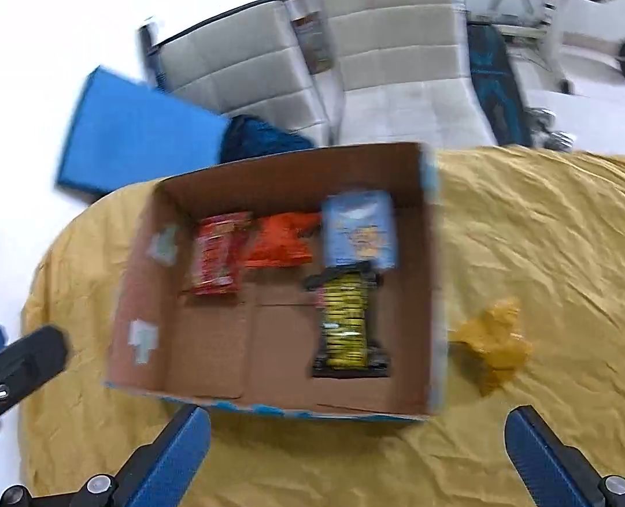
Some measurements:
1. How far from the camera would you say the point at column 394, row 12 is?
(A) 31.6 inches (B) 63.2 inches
A
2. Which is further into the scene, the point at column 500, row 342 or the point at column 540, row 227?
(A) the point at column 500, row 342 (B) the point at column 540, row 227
B
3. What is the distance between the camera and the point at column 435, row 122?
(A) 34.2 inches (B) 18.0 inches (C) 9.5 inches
A
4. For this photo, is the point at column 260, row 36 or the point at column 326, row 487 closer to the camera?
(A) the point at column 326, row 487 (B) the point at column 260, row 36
A
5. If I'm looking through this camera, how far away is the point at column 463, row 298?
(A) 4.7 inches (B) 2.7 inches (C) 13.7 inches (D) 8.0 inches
C
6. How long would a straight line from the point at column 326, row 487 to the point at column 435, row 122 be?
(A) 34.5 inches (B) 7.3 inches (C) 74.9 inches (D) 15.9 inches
A
